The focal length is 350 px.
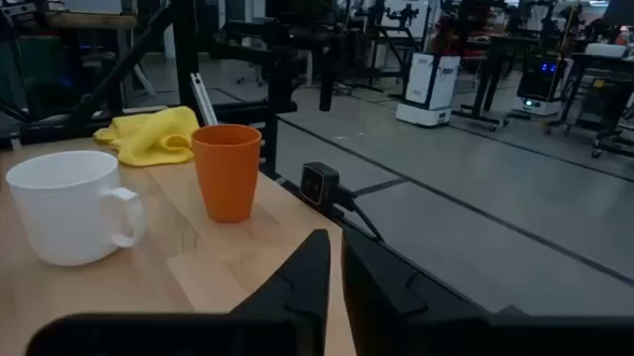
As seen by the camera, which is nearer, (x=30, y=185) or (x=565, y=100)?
(x=30, y=185)

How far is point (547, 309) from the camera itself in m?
1.569

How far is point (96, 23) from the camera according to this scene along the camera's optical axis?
2.123m

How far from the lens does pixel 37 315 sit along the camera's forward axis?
27.7 cm

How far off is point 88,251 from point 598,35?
481.0 cm

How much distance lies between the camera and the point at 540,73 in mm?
4014

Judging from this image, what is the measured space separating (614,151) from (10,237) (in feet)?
15.653

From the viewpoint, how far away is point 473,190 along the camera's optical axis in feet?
8.725

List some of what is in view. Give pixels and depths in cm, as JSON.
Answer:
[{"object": "crumpled yellow cloth", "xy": [150, 133], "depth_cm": 59.7}, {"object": "red-orange cup", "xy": [226, 168], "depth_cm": 38.4}, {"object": "small black box", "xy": [320, 185], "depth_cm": 45.2}, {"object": "white mug", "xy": [64, 207], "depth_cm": 29.4}]

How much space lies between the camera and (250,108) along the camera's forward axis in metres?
0.864

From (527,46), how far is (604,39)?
0.667 m

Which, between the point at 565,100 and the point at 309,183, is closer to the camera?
the point at 309,183

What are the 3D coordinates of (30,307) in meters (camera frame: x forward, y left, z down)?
(0.283, 0.241, 0.110)

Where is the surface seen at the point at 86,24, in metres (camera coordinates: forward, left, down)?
(2.107, 1.405, -0.939)

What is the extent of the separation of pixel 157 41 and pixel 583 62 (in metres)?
4.439

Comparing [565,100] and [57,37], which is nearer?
[57,37]

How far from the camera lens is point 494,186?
2.755 metres

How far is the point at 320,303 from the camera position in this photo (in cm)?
6.4
